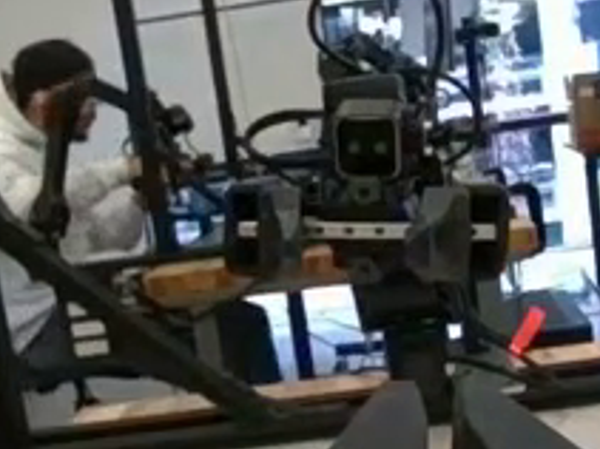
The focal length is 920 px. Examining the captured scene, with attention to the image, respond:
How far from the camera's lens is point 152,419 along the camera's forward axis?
838 mm

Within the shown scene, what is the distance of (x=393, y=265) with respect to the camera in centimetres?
62.6

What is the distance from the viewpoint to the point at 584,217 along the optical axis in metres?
4.207

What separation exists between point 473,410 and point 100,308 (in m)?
0.674

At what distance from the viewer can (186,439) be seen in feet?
2.588

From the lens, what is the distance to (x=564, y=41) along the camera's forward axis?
4282 mm

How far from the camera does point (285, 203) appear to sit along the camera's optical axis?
0.597m

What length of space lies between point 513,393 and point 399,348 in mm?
102

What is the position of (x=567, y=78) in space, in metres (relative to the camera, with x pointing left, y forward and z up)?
(-1.172, 4.049, 0.638)

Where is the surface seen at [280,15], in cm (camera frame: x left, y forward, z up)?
(8.0, 418.8, 91.6)

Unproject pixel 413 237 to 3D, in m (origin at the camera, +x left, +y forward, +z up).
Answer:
(-0.069, 0.556, -0.008)

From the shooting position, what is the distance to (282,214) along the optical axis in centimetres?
59.4

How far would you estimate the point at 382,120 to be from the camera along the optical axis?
609 millimetres

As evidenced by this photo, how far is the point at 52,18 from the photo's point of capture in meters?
3.268

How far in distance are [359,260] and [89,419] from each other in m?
0.362

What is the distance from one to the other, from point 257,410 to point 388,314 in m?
0.138
